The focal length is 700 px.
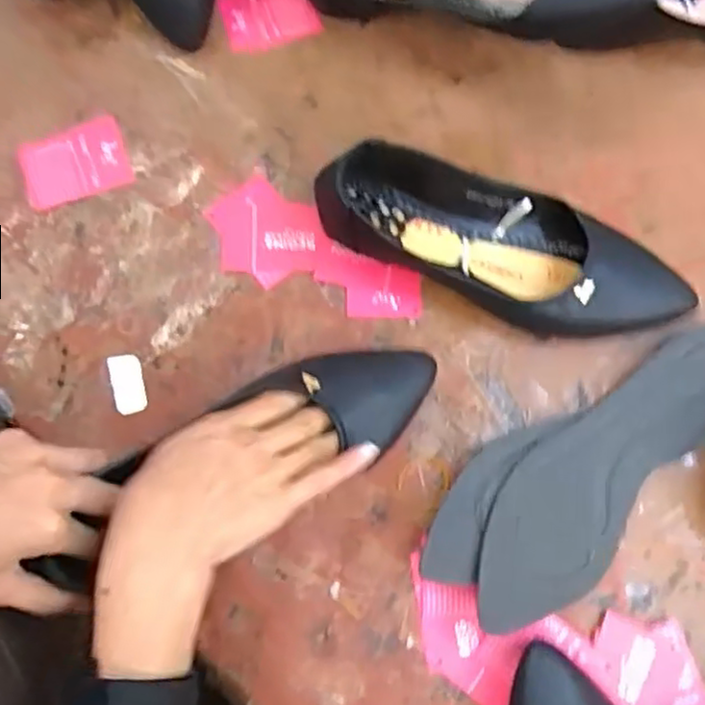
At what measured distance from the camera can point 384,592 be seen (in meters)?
0.45

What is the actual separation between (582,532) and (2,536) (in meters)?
0.34

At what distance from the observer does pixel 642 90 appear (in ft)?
1.78

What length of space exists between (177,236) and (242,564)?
23.8 cm

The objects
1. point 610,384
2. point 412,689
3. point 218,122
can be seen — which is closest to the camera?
point 412,689

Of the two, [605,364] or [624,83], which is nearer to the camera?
[605,364]

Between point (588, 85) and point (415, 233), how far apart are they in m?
0.19

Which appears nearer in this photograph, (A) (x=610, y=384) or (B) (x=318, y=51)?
(A) (x=610, y=384)

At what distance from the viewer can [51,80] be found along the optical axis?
1.800 ft

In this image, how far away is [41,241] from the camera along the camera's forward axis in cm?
50.6

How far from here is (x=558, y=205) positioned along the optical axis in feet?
1.62

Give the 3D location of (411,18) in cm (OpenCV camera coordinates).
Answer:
(4.7, -26.5, 55.5)

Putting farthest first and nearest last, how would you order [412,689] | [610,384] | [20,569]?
[610,384]
[412,689]
[20,569]

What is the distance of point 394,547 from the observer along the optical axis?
1.485 ft

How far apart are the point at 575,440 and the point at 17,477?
1.113 feet

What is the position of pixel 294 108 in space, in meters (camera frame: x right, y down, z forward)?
(-0.044, -0.187, 0.536)

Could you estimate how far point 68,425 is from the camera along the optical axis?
0.47 meters

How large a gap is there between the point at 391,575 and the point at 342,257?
22.2 centimetres

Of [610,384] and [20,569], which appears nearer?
[20,569]

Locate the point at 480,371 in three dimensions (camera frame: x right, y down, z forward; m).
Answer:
(0.090, 0.014, 0.488)

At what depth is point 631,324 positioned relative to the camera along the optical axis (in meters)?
0.48

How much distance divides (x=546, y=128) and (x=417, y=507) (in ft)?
1.02

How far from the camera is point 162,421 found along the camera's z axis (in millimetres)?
474
